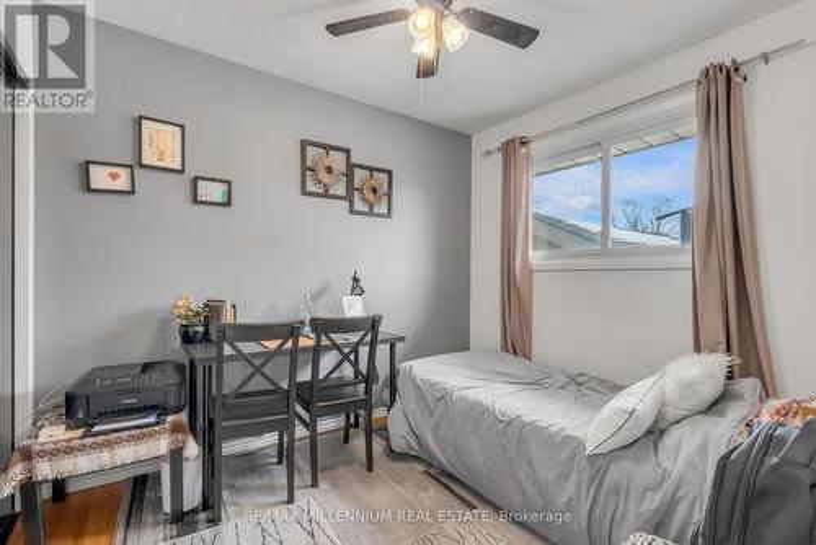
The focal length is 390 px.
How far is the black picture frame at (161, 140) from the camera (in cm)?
226.6
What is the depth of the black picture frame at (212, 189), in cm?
241.8
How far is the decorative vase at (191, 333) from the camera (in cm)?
219.3
